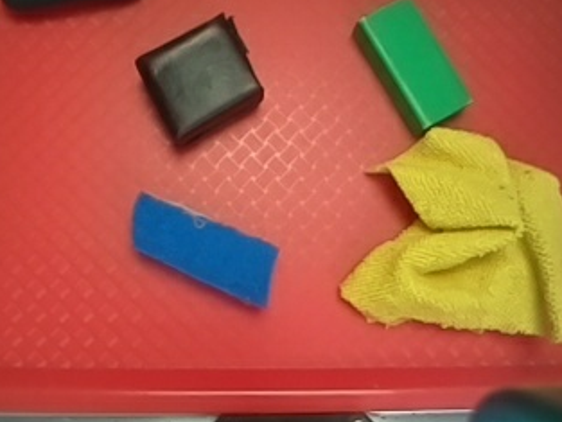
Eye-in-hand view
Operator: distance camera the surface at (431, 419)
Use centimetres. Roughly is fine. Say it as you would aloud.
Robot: twenty-six centimetres
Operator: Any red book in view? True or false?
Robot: false
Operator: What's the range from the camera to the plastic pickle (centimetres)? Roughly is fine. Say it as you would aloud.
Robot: not in frame
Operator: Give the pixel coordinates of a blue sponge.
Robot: (205, 248)
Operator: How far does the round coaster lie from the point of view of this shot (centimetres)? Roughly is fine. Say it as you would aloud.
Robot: not visible
